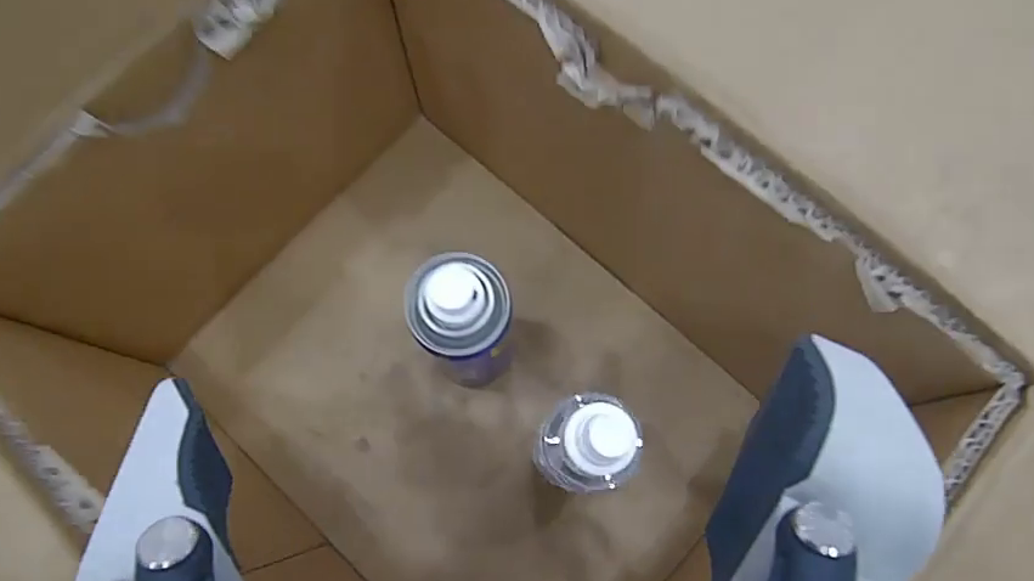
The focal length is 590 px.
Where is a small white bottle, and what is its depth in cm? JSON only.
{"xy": [588, 441], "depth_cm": 19.9}
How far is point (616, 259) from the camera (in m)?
0.32
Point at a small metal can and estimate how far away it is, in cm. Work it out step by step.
Pixel: (458, 294)
Opposite edges: (407, 319), (510, 319)
Apparent span = 510 - 407 = 103 px
Real span: about 4.0 cm
Distance from the camera = focal length * real span / apparent span = 590 * 4.0 / 103 = 22.9 cm
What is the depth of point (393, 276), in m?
0.35
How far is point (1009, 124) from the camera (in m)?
0.17
